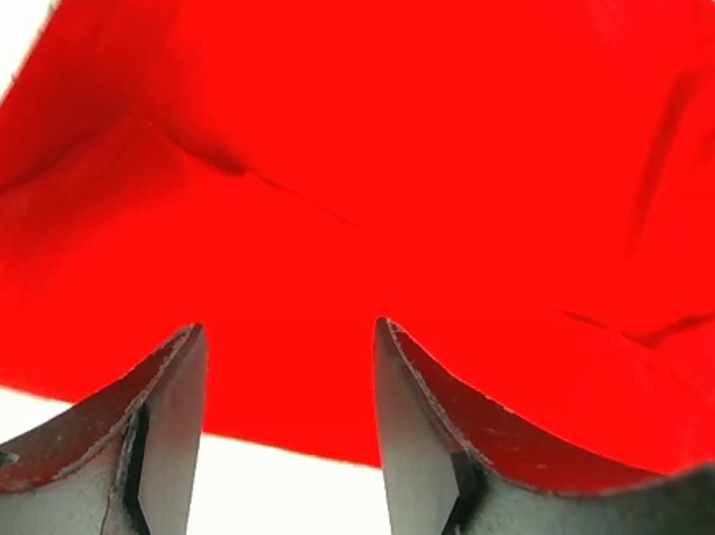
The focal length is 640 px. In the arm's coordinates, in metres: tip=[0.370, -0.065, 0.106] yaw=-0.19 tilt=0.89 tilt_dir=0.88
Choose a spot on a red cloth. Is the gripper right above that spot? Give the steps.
Red cloth: at (319, 102)
Spot straight below the gripper: (158, 286)
Offset right in the picture ≈ 0.066 m
Offset up in the picture ≈ 0.067 m
Picture right, in the arm's axes = (cos(yaw), sin(yaw)) = (cos(-0.19), sin(-0.19)) = (0.982, -0.189)
Picture up, in the arm's axes = (-sin(yaw), cos(yaw)) = (0.189, 0.982)
Move = offset right · picture right + offset up · picture up = 0.066 · (0.982, -0.189) + 0.067 · (0.189, 0.982) = (0.077, 0.053) m
Target = tip + move = (0.370, -0.065) + (0.077, 0.053) = (0.447, -0.012) m
Length of the move = √(0.077² + 0.053²) = 0.093 m
Lined up (within 0.02 m)? 0.093 ≥ 0.02, so no
